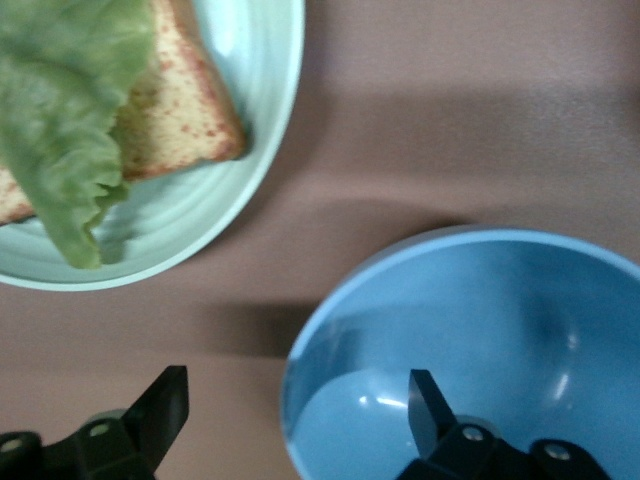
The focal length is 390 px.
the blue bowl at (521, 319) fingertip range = 9.9 cm
